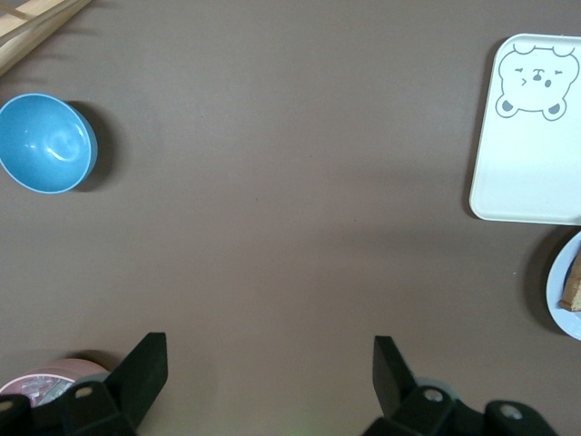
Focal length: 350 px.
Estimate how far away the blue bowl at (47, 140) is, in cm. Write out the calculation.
Actual size ≈ 13.3 cm
Edges: (48, 95), (48, 193)
Size in the image = 193 − 95 = 98 px
Distance = focal length × actual size ÷ size in the image = 350 × 13.3 ÷ 98 = 47.5 cm
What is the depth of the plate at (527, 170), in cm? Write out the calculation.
Actual size ≈ 27.3 cm
Edges: (525, 34), (525, 222)
Size in the image = 222 − 34 = 188 px
Distance = focal length × actual size ÷ size in the image = 350 × 27.3 ÷ 188 = 50.8 cm
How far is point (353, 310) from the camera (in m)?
0.582
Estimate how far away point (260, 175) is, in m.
0.533
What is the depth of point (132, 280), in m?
0.570
